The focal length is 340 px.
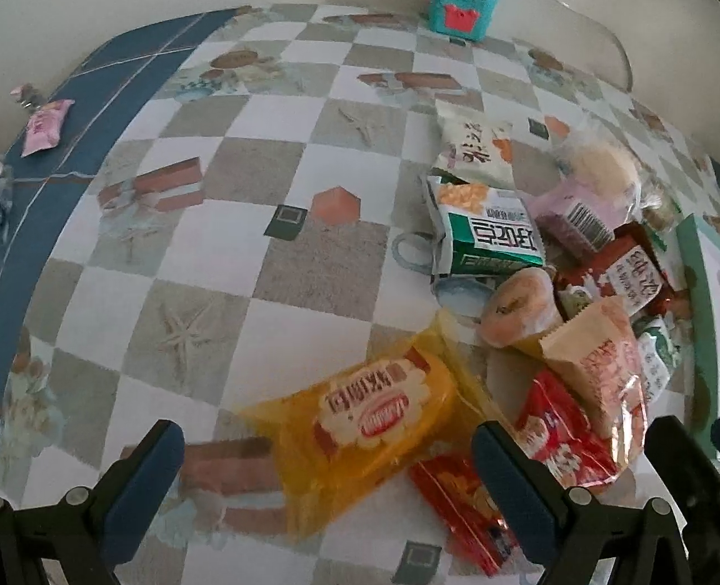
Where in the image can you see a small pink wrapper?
(44,124)

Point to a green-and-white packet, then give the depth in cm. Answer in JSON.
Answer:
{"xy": [486, 230], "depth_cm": 17.2}

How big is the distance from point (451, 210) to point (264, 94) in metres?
0.197

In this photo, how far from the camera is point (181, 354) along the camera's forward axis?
0.533 feet

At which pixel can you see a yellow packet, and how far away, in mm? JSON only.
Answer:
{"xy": [372, 422], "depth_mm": 113}

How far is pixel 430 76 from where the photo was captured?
0.275 meters

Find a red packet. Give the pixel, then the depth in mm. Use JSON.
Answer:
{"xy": [566, 444], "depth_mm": 124}

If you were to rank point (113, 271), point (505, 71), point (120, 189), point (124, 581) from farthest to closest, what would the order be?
point (505, 71) → point (120, 189) → point (113, 271) → point (124, 581)

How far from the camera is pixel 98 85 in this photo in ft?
0.925

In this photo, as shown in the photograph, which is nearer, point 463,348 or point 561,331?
point 561,331

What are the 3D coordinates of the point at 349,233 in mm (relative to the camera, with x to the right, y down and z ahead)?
(-6, -34, 197)

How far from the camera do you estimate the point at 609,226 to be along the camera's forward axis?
173mm

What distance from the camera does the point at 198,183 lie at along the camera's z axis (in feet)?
0.685

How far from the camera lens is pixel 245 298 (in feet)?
0.582

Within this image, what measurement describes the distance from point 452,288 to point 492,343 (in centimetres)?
4.1

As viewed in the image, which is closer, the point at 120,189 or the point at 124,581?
the point at 124,581

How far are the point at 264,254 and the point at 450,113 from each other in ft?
0.575

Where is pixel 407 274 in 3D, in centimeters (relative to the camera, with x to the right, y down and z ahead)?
(2.6, -1.0, 18.9)

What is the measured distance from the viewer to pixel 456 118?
0.740 feet

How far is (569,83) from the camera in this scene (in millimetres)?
314

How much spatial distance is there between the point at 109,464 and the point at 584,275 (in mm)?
285
